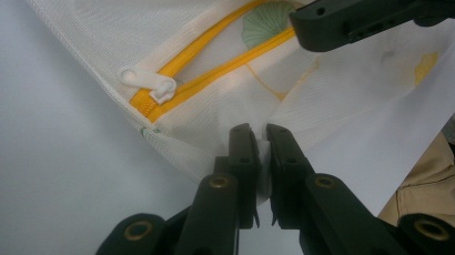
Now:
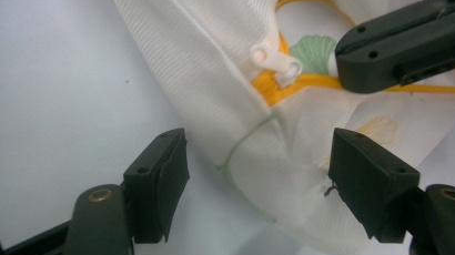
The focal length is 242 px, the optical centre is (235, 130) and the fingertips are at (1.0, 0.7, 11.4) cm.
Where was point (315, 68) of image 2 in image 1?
[273, 31]
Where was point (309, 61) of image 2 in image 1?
[266, 26]
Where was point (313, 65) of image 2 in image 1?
[271, 29]
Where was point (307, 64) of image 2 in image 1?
[265, 29]
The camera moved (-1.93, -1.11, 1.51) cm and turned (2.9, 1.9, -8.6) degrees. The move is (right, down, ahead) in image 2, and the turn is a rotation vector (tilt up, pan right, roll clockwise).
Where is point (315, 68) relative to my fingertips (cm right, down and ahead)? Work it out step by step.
Match in image 1: (273, 31)
Lens distortion: small
Corrected for the turn = (273, 31) rotated by (-2.9, -1.9, 8.6) degrees = (277, 51)
Parallax in x = 277 - 315 = -38 px
Pixels from centre = 277 - 235 = 42 px
Depth = (focal length × move right - pixels from centre × move ahead) / parallax = (242 × (-1.93) - 42 × 1.51) / (-38) = (-467.06 - 63.42) / (-38) = -530.48 / (-38) = 14.0 cm
Right of the camera = (x - centre x) × depth / focal length = (315 - 235) × 14.0 / 242 = 4.6 cm
Down from the camera = (y - centre y) × depth / focal length = (68 - 130) × 14.0 / 242 = -3.6 cm
Offset = (right, down, depth) - fingertips = (4.6, -3.6, 14.0) - (1.0, 0.7, 11.4) = (3.6, -4.3, 2.6) cm
If I closed now, would that point be between the fingertips? no
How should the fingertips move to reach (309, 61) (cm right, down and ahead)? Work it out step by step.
Match in image 1: (266, 26)
Lens distortion: small
Corrected for the turn = (266, 26) rotated by (-2.9, -1.9, 8.6) degrees = (271, 46)
Parallax in x = 271 - 309 = -38 px
Pixels from centre = 271 - 235 = 36 px
Depth = (focal length × move right - pixels from centre × move ahead) / parallax = (242 × (-1.93) - 36 × 1.51) / (-38) = (-467.06 - 54.36) / (-38) = -521.42 / (-38) = 13.7 cm
Right of the camera = (x - centre x) × depth / focal length = (309 - 235) × 13.7 / 242 = 4.2 cm
Down from the camera = (y - centre y) × depth / focal length = (61 - 130) × 13.7 / 242 = -3.9 cm
Offset = (right, down, depth) - fingertips = (4.2, -3.9, 13.7) - (1.0, 0.7, 11.4) = (3.2, -4.6, 2.3) cm
If I closed now, would that point be between the fingertips? no
